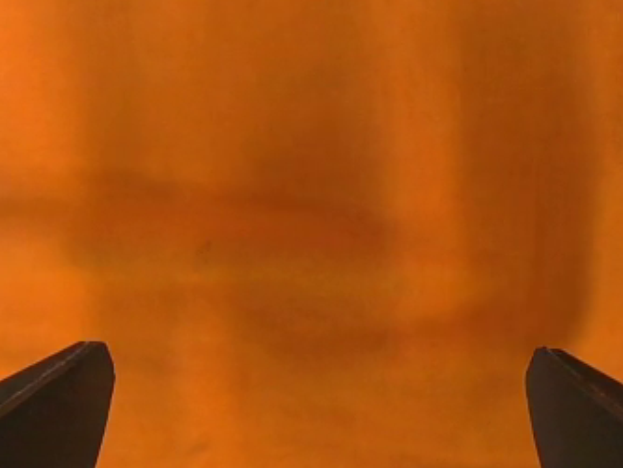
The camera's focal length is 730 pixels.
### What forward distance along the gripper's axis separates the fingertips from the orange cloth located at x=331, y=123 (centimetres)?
That'd be 4 cm.

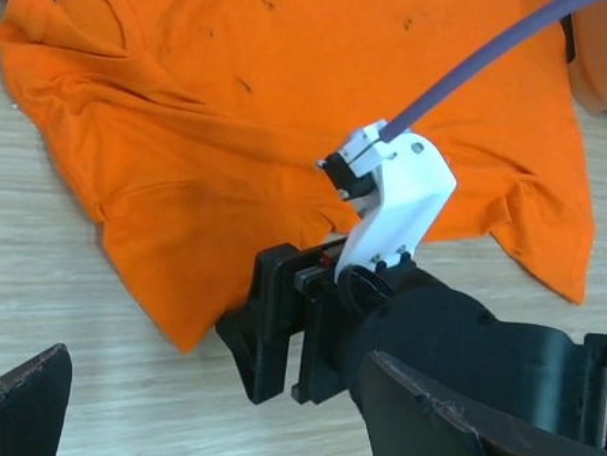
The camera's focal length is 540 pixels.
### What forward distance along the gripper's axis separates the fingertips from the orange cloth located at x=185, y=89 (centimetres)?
That'd be 28 cm.

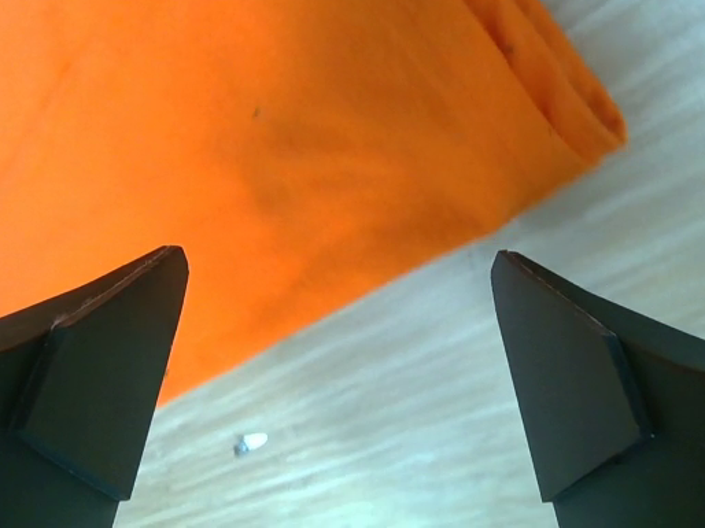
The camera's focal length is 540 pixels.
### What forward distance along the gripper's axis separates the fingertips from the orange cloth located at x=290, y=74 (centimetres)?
That'd be 5 cm.

